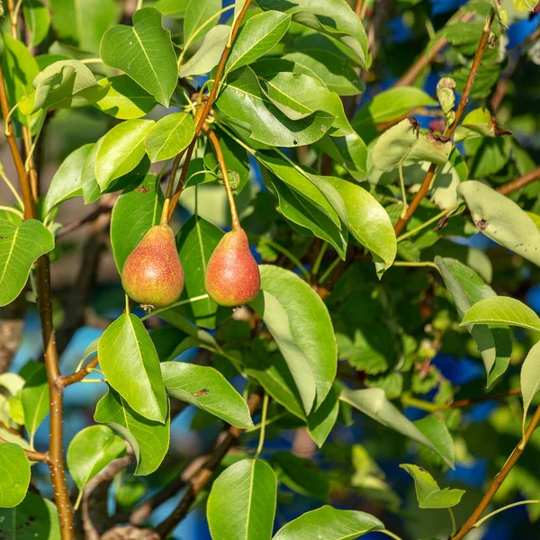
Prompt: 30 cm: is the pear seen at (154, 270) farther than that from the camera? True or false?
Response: True

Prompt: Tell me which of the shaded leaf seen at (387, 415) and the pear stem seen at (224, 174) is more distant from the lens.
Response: It would be the shaded leaf.

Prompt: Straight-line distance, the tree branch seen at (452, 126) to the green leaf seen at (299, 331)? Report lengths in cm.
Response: I'd say 17.0 cm.

